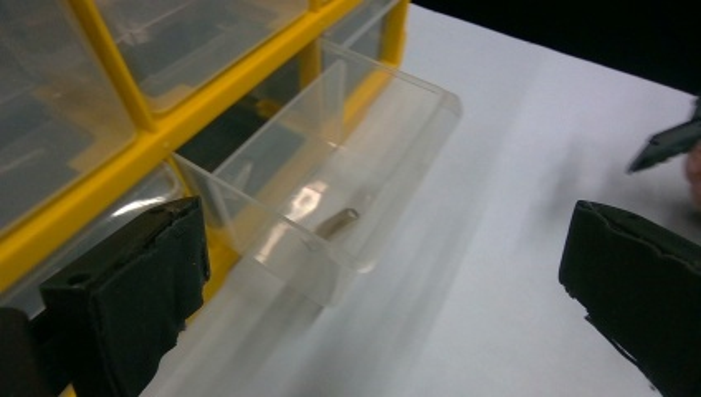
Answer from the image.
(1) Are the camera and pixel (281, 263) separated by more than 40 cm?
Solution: no
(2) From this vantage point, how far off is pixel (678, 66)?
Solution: approximately 42.6 cm
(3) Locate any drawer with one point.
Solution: (348, 174)
